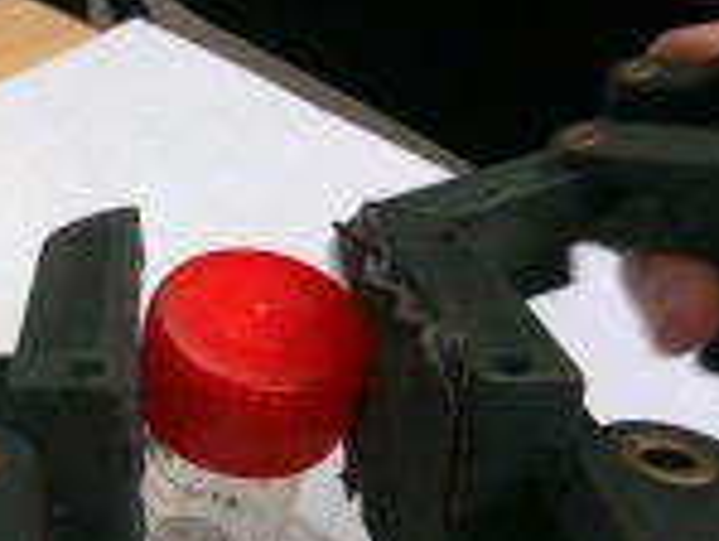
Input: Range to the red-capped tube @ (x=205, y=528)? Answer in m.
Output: 0.094 m
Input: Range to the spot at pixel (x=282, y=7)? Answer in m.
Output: 1.304 m
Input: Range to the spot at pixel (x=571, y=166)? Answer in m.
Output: 0.185 m
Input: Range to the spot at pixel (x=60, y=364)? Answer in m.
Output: 0.072 m
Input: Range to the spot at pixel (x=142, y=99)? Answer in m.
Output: 0.513 m
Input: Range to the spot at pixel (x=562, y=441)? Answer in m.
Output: 0.076 m
